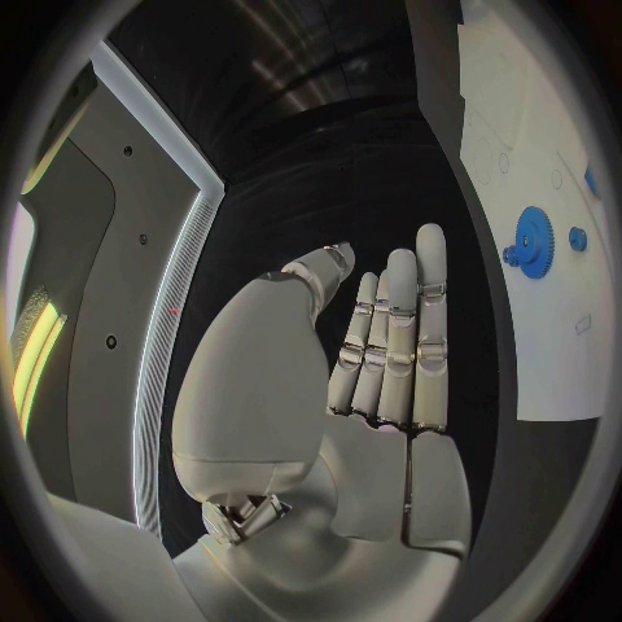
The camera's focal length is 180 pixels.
From pixel <236, 188>, how far is pixel <263, 147> in meters?
Answer: 0.38 m
How do pixel <296, 228> and pixel <206, 170> compare, which is closer to the camera?
Answer: I'd say pixel <296, 228>.
Could you tell me how far apart pixel <213, 182> and pixel <163, 353> really are in meters?
Answer: About 1.42 m.
